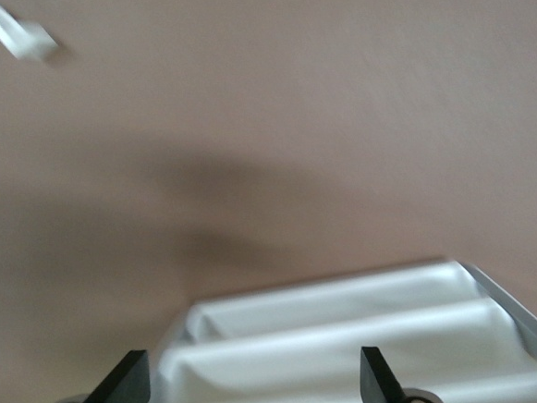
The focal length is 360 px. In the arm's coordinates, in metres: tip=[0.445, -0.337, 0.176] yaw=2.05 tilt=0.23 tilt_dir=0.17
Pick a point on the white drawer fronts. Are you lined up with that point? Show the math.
White drawer fronts: pixel (350, 332)
Where the gripper would land: (281, 230)
Error right in the picture ~ 0.056 m
Error up in the picture ~ -0.052 m
Picture right, in the arm's axes = (cos(yaw), sin(yaw)) = (cos(2.05), sin(2.05)) = (-0.461, 0.887)
Picture up, in the arm's axes = (-sin(yaw), cos(yaw)) = (-0.887, -0.461)
Move = error right * picture right + error up * picture up = 0.056 * (-0.461, 0.887) + (-0.052) * (-0.887, -0.461) = (0.020, 0.074) m
Target = tip + move = (0.445, -0.337) + (0.020, 0.074) = (0.465, -0.263) m
Distance to move = sqrt(0.020**2 + 0.074**2) = 0.077 m
Lined up (within 0.02 m)? 0.077 >= 0.02, so no
